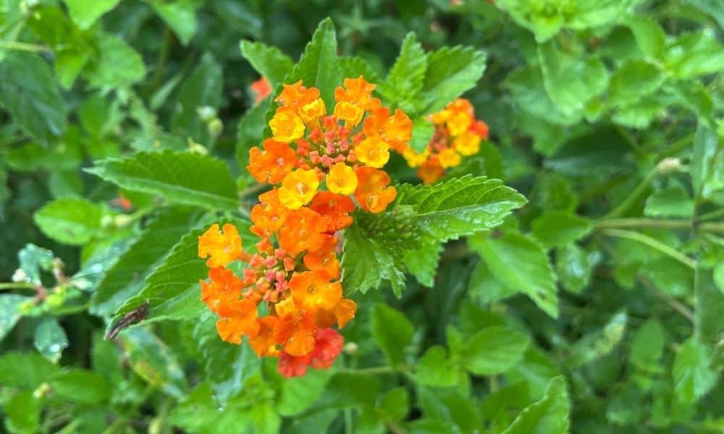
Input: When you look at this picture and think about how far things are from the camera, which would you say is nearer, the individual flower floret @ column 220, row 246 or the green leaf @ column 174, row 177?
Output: individual flower floret
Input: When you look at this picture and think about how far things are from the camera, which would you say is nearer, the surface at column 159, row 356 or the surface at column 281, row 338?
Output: surface at column 281, row 338
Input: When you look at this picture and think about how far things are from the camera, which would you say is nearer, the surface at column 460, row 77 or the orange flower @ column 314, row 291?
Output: orange flower @ column 314, row 291
